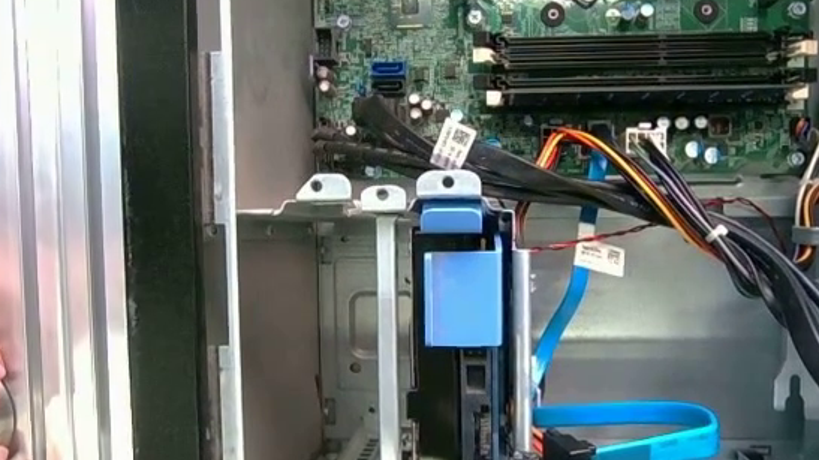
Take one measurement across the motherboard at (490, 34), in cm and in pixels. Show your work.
Physical size ~ 23.9 cm
Edges: (316, 34), (809, 34)
Apparent size = 809 - 316 = 493 px
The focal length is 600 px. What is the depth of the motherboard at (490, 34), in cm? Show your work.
Distance = focal length * physical size / apparent size = 600 * 23.9 / 493 = 29.1 cm
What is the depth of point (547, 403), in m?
0.318
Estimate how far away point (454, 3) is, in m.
0.297
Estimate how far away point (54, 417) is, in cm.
33.8
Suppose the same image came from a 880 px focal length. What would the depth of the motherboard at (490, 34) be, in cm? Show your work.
Distance = focal length * physical size / apparent size = 880 * 23.9 / 493 = 42.7 cm
